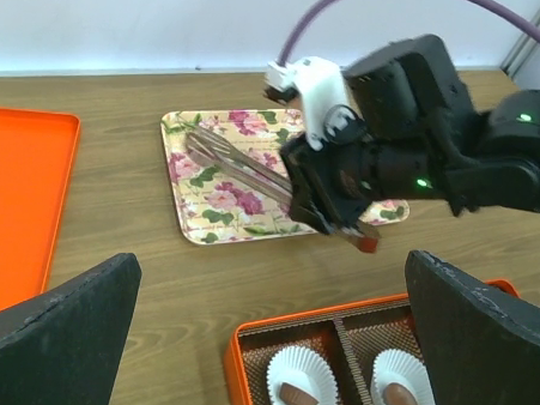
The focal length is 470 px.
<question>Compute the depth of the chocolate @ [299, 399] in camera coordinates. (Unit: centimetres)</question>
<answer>I'd say 42.0cm.</answer>
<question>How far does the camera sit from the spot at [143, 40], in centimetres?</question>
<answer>I'd say 67.4cm.</answer>
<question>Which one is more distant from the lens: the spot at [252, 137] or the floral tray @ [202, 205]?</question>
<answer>The spot at [252, 137] is further.</answer>
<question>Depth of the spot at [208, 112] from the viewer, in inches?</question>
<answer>I'd say 25.7in.</answer>
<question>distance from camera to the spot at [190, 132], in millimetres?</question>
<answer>About 617mm from the camera.</answer>
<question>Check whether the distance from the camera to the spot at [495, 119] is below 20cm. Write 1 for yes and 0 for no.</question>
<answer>0</answer>
